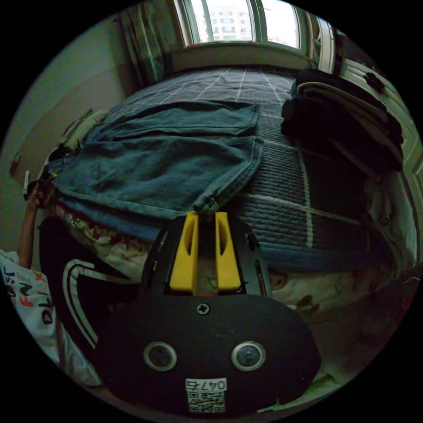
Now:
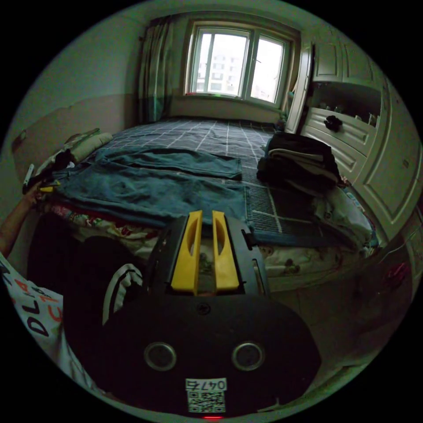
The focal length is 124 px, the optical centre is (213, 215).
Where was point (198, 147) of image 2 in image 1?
[198, 97]
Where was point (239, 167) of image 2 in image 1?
[254, 117]
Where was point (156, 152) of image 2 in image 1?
[142, 115]
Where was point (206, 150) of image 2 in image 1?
[208, 99]
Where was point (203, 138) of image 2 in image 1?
[209, 85]
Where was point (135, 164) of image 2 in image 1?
[116, 137]
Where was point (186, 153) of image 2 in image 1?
[178, 108]
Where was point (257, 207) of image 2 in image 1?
[277, 188]
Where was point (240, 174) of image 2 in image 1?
[254, 126]
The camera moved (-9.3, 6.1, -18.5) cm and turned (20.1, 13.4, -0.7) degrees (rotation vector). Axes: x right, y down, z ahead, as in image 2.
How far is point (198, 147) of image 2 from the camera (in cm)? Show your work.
Match in image 1: (198, 97)
Lens distortion: too large to triangulate
Depth ~ 78.1 cm
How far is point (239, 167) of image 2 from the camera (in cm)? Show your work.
Match in image 1: (254, 117)
Lens distortion: too large to triangulate
Depth ~ 61.5 cm
